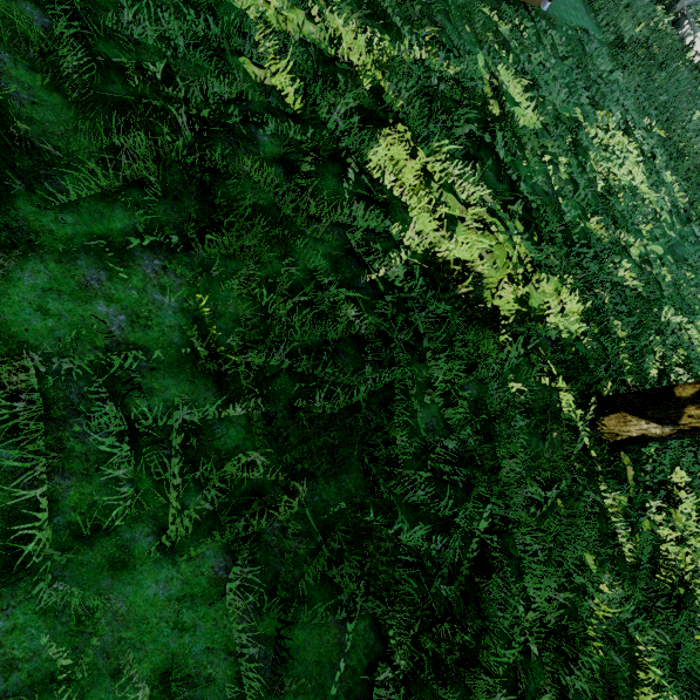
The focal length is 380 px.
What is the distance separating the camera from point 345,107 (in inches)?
193

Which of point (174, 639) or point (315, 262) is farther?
point (315, 262)

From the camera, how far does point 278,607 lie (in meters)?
2.99

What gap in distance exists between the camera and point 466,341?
190 inches

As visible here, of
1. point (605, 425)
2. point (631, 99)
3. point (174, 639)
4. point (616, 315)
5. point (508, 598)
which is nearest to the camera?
point (174, 639)

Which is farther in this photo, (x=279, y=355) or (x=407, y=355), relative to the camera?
(x=407, y=355)

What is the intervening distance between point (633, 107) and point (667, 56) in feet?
29.8

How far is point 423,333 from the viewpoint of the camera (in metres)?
4.74

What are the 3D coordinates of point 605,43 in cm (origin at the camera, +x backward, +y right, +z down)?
(-1312, 899, -1075)

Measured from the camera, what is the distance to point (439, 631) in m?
3.62

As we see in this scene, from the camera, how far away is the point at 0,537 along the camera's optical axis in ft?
7.79

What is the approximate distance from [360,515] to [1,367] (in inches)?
121

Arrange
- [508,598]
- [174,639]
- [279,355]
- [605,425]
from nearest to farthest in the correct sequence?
[174,639], [279,355], [508,598], [605,425]

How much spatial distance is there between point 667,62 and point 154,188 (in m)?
23.5

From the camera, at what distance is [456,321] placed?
5.02 m

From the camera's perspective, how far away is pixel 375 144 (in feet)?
16.8

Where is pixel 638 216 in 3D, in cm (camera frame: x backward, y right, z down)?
(-951, 740, -342)

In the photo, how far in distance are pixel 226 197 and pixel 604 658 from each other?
682 centimetres

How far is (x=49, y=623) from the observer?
2409mm

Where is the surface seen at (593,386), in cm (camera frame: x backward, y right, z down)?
(-603, 397, 59)

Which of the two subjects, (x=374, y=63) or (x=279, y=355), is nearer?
(x=279, y=355)

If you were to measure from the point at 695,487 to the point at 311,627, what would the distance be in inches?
300

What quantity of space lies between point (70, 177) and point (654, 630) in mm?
8728
